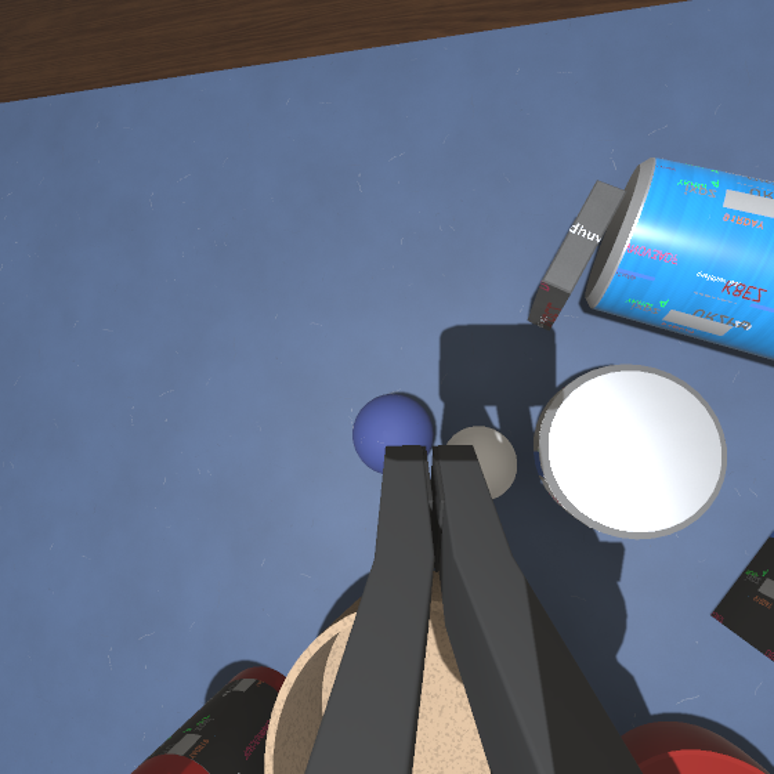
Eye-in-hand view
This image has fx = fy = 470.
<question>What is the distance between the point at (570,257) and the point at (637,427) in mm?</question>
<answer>88 millimetres</answer>
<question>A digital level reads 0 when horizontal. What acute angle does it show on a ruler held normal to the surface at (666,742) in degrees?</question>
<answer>4°</answer>
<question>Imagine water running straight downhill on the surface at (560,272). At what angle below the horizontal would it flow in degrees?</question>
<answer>0°</answer>
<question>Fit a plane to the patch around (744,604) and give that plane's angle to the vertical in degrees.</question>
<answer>0°</answer>
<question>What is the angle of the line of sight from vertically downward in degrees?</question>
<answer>13°</answer>
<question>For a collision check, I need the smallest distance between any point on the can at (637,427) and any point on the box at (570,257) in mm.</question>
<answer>32 millimetres</answer>
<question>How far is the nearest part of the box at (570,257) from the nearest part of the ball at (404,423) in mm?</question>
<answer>79 millimetres</answer>
